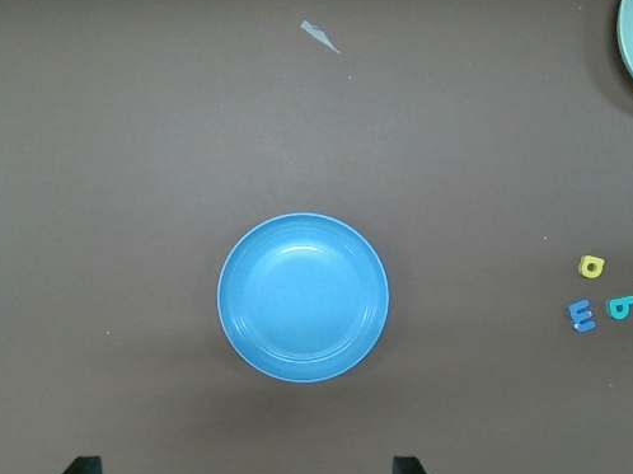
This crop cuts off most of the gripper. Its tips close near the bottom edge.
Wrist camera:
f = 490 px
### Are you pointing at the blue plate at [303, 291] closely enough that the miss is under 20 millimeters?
no

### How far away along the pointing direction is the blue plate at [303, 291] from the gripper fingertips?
42.0 centimeters

